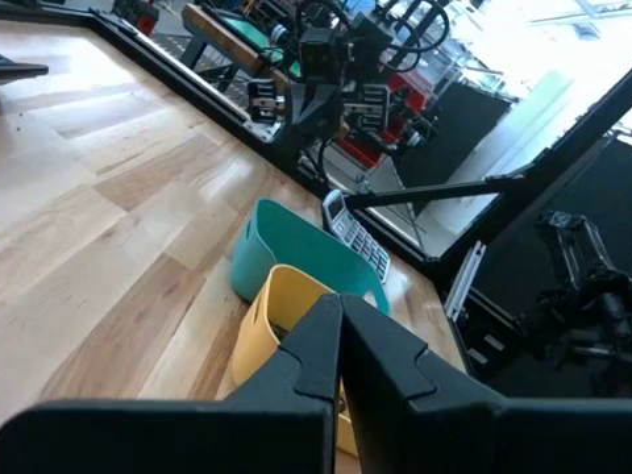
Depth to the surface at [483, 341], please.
83.4 centimeters.
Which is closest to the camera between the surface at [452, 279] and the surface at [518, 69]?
The surface at [452, 279].
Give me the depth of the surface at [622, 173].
126.5 centimeters.
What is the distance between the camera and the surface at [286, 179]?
71.2 centimeters.
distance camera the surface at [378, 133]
54.7 centimeters.
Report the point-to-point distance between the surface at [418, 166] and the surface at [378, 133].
441.2 centimeters.
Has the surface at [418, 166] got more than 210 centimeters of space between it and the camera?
Yep.
